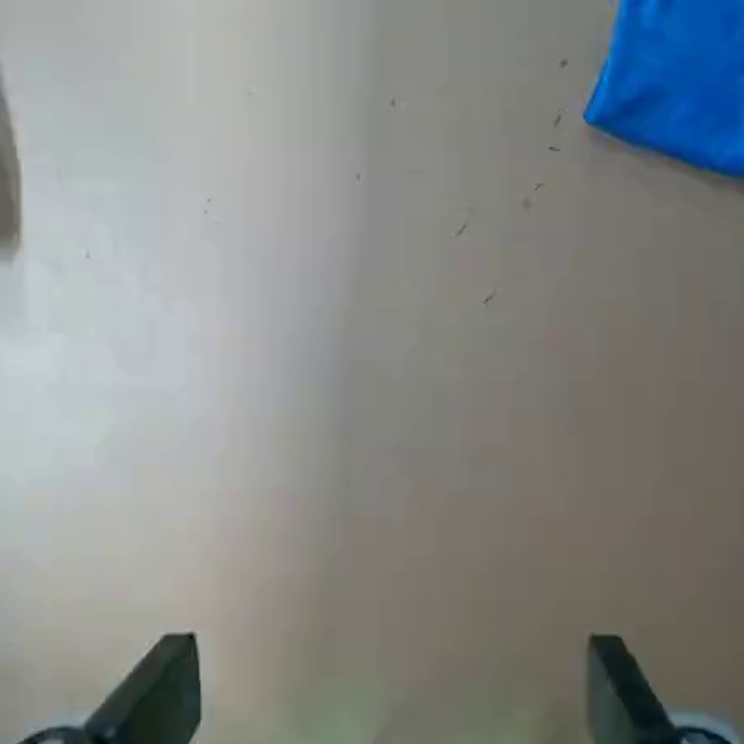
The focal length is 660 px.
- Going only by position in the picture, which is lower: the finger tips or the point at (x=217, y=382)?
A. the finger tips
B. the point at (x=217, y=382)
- A
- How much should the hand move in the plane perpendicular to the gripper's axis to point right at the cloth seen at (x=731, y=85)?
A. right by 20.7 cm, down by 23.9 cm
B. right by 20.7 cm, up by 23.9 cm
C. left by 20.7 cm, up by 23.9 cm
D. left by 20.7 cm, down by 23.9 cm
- B
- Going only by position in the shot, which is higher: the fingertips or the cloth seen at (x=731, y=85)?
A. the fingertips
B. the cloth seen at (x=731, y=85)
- B
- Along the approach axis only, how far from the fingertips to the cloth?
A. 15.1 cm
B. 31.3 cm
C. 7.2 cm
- B
